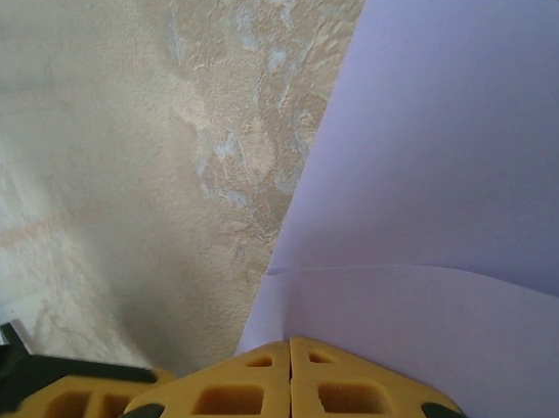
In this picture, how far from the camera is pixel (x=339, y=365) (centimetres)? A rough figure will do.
Along the camera's viewing axis, pixel (x=339, y=365) is 8 cm out.
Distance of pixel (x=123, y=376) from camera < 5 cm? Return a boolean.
false
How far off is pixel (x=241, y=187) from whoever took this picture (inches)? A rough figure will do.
The camera sees pixel (x=241, y=187) at a depth of 4 in.
